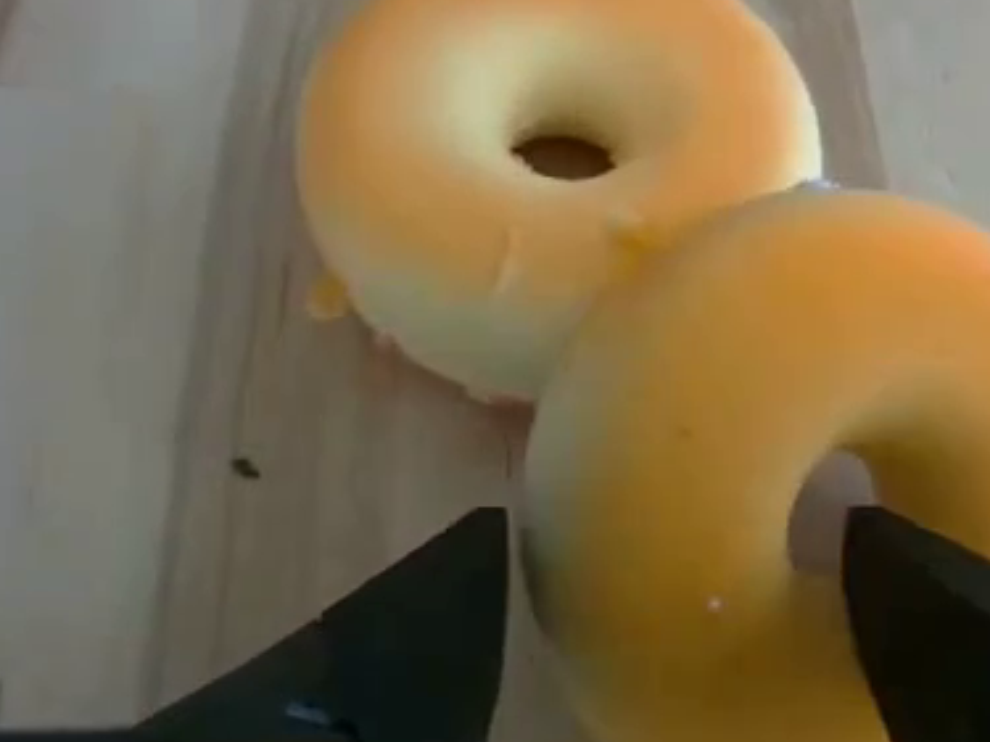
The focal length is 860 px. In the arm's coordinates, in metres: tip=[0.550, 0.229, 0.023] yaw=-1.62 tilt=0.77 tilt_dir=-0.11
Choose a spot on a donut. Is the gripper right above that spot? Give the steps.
Donut: pixel (843, 328)
Going straight down, the gripper lands at: (696, 551)
Error right in the image ≈ 0.013 m
Error up in the image ≈ 0.020 m
Image right, in the arm's axes = (cos(yaw), sin(yaw)) = (cos(-1.62), sin(-1.62)) = (-0.049, -0.999)
Image up, in the arm's axes = (-sin(yaw), cos(yaw)) = (0.999, -0.049)
Move = error right * image right + error up * image up = 0.013 * (-0.049, -0.999) + 0.020 * (0.999, -0.049) = (0.019, -0.014) m
Target = tip + move = (0.550, 0.229) + (0.019, -0.014) = (0.569, 0.215) m
Length of the move = sqrt(0.019^2 + (-0.014)^2) = 0.024 m
Lined up (within 0.02 m)? 0.024 >= 0.02, so no
